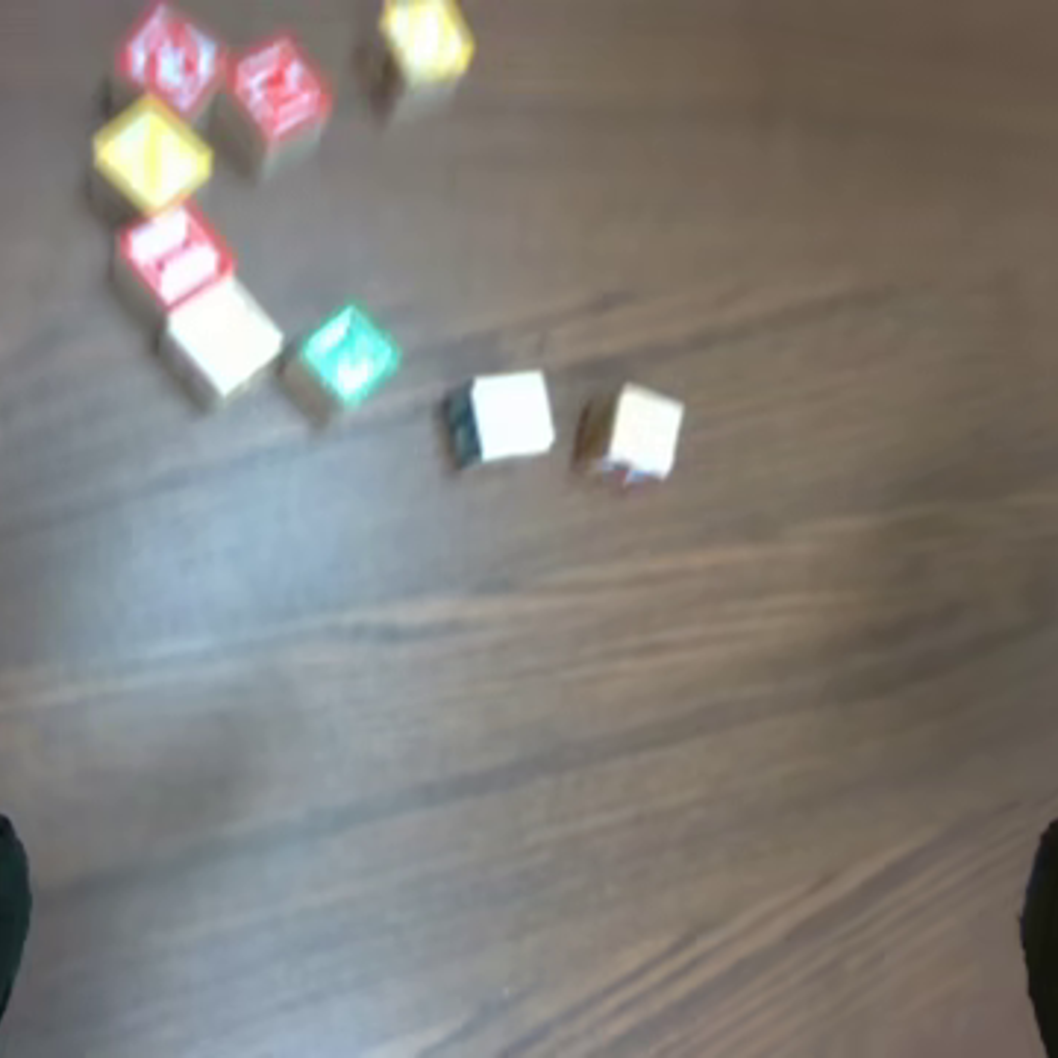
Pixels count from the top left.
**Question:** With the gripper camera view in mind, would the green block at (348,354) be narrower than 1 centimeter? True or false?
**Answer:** False.

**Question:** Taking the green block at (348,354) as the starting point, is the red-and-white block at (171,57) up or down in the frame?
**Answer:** Up.

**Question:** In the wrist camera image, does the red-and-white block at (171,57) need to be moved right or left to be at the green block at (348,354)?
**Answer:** Right.

